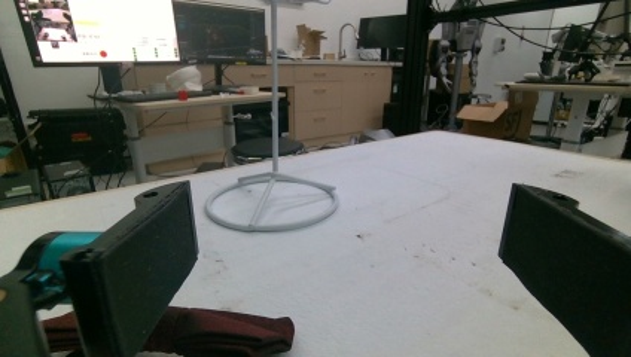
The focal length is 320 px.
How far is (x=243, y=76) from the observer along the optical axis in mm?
2407

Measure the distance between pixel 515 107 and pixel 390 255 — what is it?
2380mm

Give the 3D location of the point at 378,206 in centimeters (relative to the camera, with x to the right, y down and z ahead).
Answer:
(6.6, 2.9, 33.1)

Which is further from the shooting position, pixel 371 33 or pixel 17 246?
pixel 371 33

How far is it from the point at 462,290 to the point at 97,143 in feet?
9.238

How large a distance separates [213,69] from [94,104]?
1.120 metres

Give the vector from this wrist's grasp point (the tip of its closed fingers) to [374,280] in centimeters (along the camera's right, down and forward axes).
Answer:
(2.9, 6.2, 10.2)

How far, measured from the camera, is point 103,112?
2373 millimetres

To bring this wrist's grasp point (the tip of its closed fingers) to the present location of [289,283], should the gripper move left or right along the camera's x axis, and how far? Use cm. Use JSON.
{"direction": "left", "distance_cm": 2.7}

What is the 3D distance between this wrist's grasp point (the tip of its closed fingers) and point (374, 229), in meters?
0.179

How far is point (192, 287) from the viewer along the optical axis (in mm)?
204

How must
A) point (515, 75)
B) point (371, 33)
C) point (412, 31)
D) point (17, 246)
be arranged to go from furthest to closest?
point (515, 75)
point (371, 33)
point (412, 31)
point (17, 246)

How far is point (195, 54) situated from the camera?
68.44 inches

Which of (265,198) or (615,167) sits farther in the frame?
(615,167)

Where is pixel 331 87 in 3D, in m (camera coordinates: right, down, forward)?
(0.159, -0.842, 3.000)

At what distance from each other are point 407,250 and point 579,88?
183.4 centimetres

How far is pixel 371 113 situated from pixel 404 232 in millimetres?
3234

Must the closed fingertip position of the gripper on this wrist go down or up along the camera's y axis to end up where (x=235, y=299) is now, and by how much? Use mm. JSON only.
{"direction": "down", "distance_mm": 67}

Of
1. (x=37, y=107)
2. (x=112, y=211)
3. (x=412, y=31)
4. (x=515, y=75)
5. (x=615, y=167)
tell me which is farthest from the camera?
(x=515, y=75)

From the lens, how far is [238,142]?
2.669 m

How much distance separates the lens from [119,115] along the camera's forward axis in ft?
8.033

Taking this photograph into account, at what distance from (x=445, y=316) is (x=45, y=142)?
9.291 feet

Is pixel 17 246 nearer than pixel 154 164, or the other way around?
pixel 17 246

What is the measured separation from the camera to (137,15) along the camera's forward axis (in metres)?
1.461

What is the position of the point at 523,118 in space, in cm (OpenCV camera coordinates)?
(145.4, -41.2, 222.5)

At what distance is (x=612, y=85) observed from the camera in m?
1.552

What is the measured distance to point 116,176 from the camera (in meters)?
2.523
